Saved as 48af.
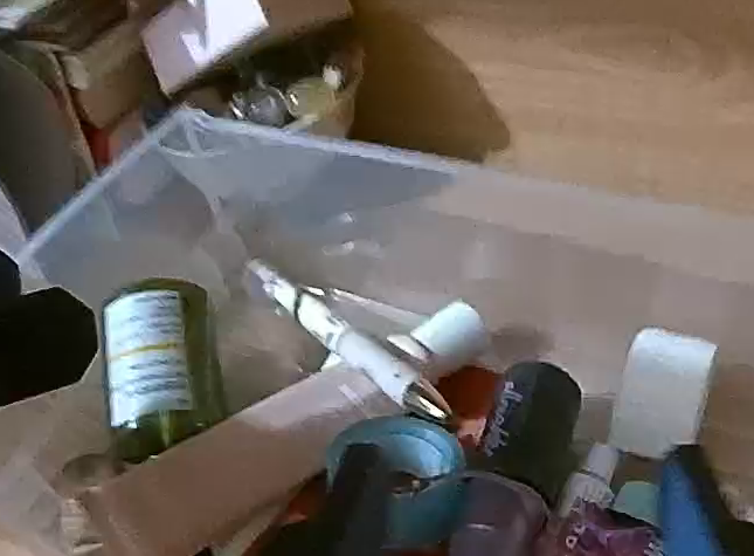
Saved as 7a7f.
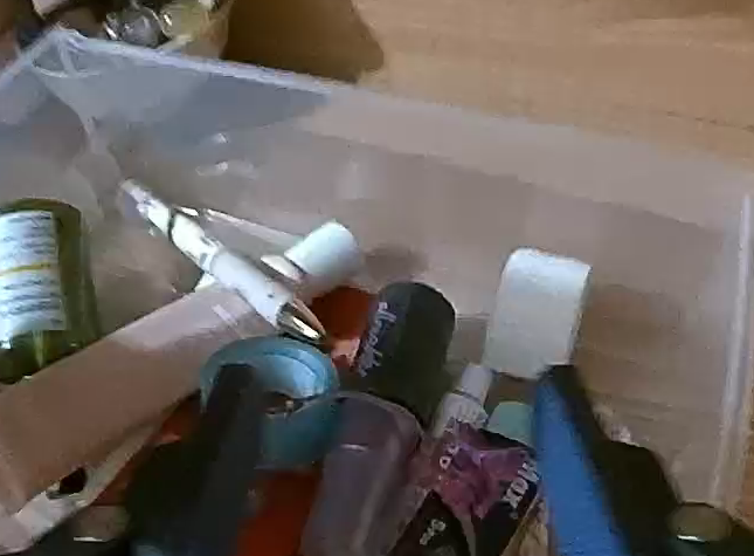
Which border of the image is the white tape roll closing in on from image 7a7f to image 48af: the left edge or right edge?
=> right edge
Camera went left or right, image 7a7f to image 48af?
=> left
